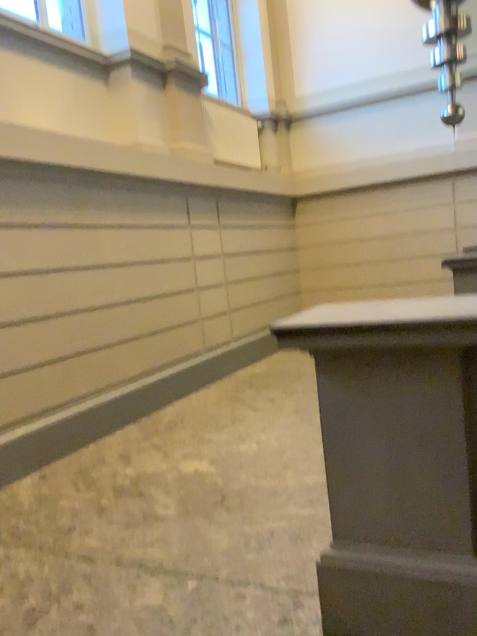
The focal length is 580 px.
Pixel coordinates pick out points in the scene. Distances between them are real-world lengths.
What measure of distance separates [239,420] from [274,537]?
1.84 m

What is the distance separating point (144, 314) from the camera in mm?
4844

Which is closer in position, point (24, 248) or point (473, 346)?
point (473, 346)

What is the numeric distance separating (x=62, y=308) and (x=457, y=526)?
3.07 metres

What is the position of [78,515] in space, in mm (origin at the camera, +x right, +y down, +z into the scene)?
(-788, 977, 2865)

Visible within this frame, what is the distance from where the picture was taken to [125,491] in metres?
3.10

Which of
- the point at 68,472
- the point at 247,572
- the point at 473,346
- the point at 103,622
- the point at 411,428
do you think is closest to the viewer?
the point at 473,346

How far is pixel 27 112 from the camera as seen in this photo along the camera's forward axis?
424 centimetres

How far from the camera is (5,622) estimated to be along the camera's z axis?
2.03 meters

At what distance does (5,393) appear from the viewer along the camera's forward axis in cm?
352

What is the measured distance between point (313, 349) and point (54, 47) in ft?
13.4

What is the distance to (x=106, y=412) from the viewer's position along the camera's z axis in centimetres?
428

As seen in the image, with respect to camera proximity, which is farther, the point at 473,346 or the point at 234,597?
the point at 234,597

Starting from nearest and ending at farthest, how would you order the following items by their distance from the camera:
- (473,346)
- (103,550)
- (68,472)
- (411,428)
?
1. (473,346)
2. (411,428)
3. (103,550)
4. (68,472)

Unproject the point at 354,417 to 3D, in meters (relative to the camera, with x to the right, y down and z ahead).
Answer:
(0.33, 0.28, 1.65)

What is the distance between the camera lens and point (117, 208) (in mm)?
4606

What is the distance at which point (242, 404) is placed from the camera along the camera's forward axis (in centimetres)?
473

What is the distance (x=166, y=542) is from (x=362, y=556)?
1.08 m

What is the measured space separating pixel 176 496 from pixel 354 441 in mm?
1550

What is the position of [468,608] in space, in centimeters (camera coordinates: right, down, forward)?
(62, 78, 155)

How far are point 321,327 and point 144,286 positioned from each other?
3448mm

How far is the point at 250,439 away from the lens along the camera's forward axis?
148 inches

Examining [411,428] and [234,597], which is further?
[234,597]
